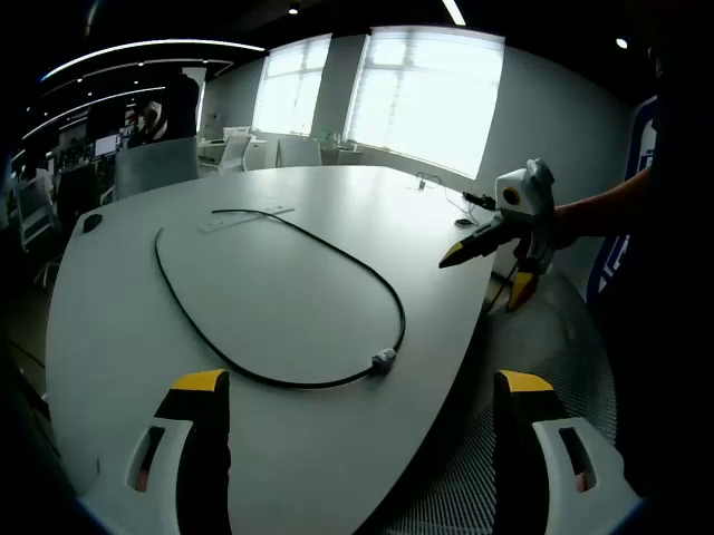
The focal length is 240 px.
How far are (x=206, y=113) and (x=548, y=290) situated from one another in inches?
330.87

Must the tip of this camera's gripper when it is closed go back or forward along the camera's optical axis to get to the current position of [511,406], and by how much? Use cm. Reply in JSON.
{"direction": "back", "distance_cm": 5.1}

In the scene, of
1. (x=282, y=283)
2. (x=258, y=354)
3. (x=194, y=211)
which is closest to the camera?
(x=258, y=354)

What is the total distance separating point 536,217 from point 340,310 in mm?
306

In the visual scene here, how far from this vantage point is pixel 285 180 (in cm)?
101.1

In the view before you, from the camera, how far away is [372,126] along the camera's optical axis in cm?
264.6

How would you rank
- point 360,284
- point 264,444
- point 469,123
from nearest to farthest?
point 264,444 → point 360,284 → point 469,123

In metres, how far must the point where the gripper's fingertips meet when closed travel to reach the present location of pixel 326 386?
0.15

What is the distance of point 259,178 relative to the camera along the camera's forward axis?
975 millimetres

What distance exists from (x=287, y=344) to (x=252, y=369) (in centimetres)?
5.9

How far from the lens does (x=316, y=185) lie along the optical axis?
39.36 inches

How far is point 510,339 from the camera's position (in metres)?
0.31

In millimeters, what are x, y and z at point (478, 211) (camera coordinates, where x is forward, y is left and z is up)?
(1335, -741, 375)

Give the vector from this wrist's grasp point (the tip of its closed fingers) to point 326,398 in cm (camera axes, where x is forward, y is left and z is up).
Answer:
(11.7, 4.2, -8.4)

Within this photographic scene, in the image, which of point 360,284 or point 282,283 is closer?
point 282,283

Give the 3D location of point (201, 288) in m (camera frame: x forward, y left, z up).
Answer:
(0.325, 0.264, -0.030)

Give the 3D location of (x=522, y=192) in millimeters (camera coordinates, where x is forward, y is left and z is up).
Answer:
(217, -188, 91)

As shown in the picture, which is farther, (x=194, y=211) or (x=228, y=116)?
(x=228, y=116)

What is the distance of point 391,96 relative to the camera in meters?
2.33

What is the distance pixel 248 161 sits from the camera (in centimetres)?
298.2

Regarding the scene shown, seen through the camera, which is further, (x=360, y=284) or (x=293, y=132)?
(x=293, y=132)

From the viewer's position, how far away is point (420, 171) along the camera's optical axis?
2440mm

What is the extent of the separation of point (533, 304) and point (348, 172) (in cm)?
139.6

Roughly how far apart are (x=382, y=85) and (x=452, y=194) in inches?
76.73

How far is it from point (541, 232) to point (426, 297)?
0.823 ft

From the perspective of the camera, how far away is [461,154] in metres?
2.15

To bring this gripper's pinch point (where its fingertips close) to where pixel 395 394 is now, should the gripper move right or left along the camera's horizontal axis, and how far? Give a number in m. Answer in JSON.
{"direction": "right", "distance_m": 0.038}
